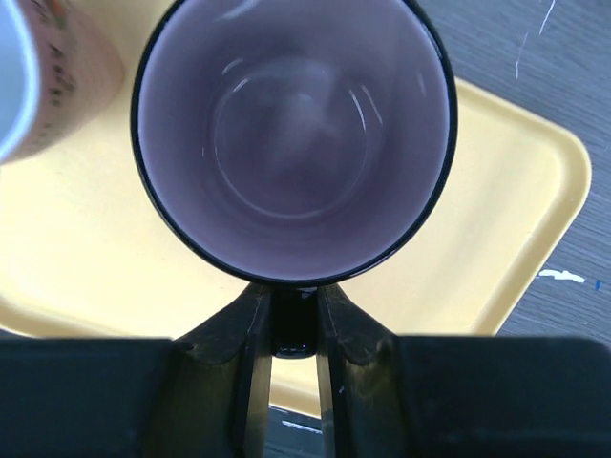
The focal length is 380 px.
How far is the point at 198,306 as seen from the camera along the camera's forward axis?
23.2cm

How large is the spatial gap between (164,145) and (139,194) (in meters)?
0.10

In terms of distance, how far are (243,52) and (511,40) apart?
0.14 m

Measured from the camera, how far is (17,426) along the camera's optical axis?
0.03 m

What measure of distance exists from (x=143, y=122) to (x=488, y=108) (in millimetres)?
170

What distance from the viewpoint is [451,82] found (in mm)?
100

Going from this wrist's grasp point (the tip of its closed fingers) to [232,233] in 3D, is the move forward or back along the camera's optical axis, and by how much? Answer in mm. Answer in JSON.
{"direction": "back", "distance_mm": 22}

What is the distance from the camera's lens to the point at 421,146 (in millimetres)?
116

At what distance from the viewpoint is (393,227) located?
112 mm

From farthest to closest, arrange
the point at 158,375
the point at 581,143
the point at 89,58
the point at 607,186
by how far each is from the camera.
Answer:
the point at 607,186, the point at 581,143, the point at 89,58, the point at 158,375

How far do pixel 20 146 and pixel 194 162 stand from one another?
0.05m

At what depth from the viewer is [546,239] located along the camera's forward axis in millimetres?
215

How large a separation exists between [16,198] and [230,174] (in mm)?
136

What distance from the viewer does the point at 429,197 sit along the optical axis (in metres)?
0.11

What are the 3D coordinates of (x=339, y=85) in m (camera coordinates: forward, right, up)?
(0.146, 0.015, 0.058)

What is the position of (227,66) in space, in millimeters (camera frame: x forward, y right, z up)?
(136, -27, 61)

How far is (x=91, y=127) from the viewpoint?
0.628ft

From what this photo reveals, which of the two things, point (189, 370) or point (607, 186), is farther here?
point (607, 186)

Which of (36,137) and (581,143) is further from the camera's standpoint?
(581,143)

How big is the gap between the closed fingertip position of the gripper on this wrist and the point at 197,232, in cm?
5.3

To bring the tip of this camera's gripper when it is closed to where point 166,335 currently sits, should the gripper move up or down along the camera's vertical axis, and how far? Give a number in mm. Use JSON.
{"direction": "down", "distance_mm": 48}

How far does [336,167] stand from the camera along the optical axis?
0.16 m

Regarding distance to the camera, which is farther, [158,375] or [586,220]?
[586,220]

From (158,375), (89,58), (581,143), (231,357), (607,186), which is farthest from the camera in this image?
(607,186)

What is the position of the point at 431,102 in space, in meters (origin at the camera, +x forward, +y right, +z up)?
(0.108, 0.038, 0.038)

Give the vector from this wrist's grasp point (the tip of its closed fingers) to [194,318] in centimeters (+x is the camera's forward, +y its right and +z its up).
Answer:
(8.6, -6.5, -3.6)
